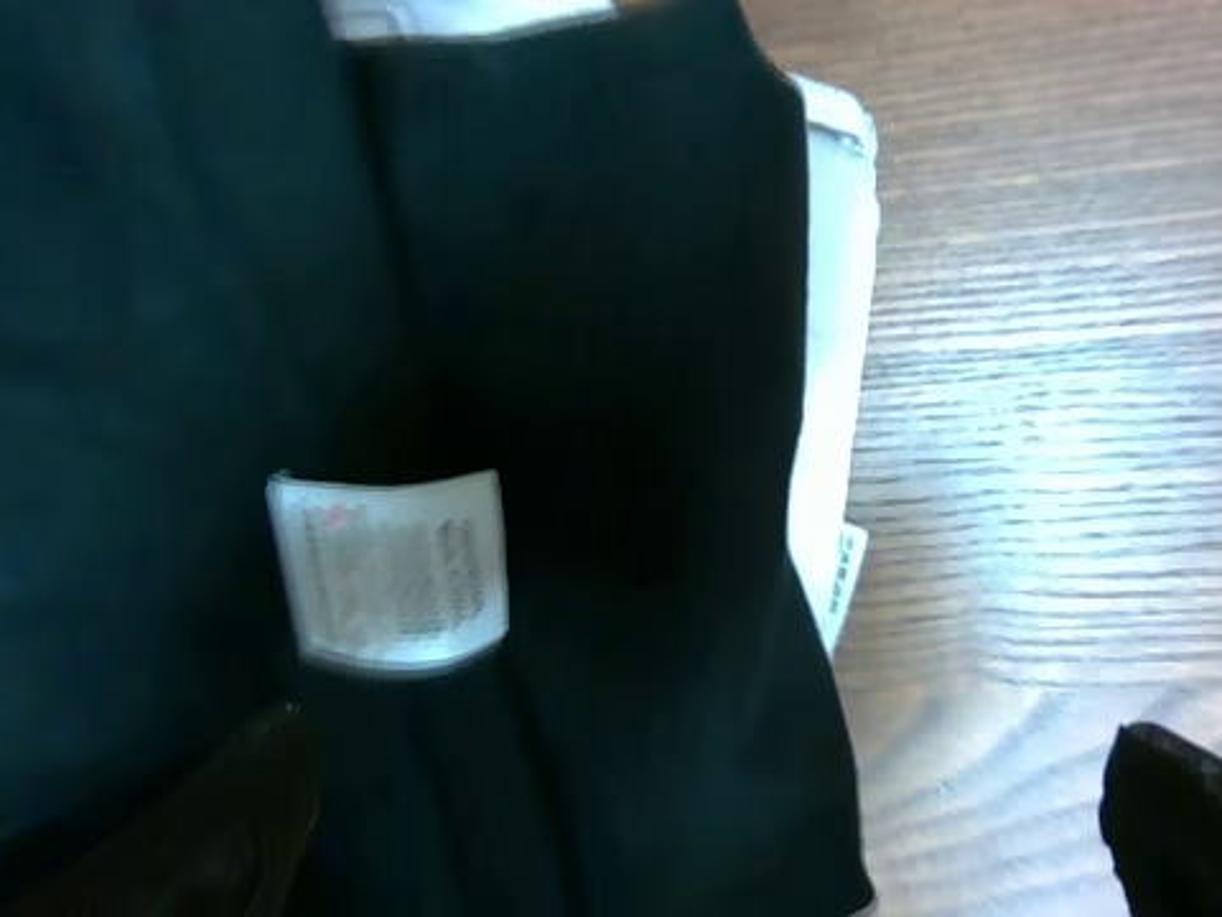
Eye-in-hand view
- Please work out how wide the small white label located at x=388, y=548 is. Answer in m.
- 0.031 m.
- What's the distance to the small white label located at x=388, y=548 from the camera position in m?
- 0.113 m.
